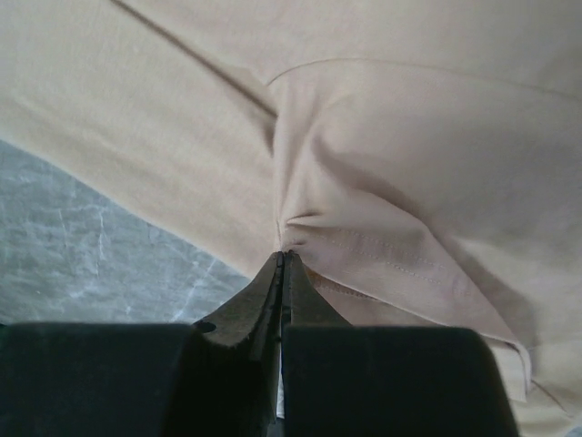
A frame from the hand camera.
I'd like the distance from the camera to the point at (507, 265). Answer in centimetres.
Approx. 16.8 cm
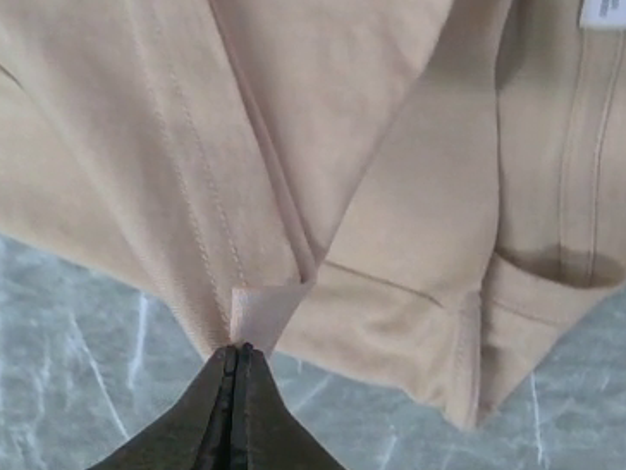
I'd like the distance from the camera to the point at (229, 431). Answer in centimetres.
Approx. 9.5 cm
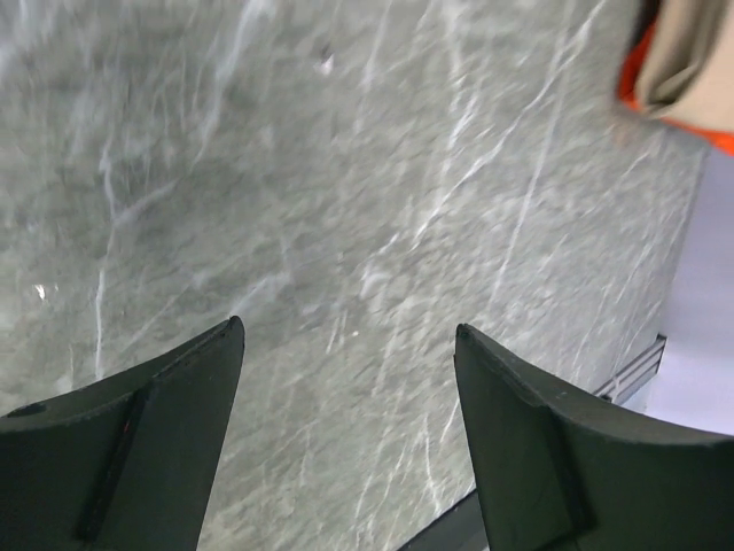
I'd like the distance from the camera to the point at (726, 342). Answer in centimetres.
Approx. 66.8 cm
